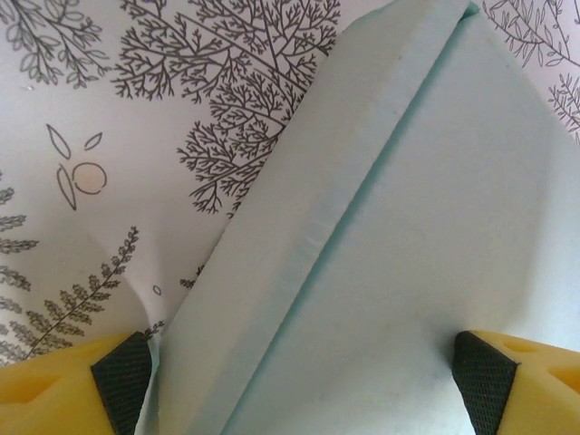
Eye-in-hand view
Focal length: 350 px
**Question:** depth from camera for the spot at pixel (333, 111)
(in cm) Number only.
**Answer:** 8

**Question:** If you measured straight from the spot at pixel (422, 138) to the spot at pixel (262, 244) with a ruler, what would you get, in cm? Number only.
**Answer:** 4

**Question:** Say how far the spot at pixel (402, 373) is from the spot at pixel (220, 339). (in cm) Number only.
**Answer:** 5

